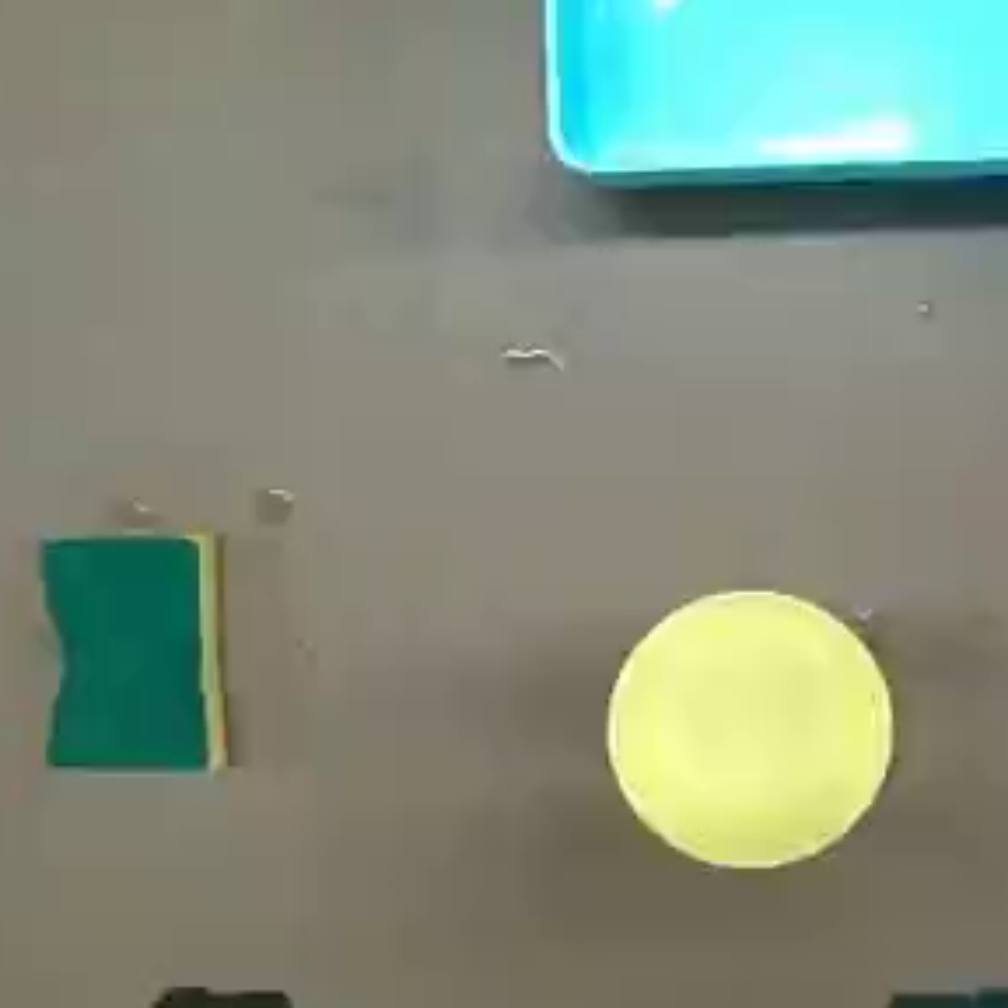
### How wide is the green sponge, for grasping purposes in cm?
7.0

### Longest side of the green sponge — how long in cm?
10.5

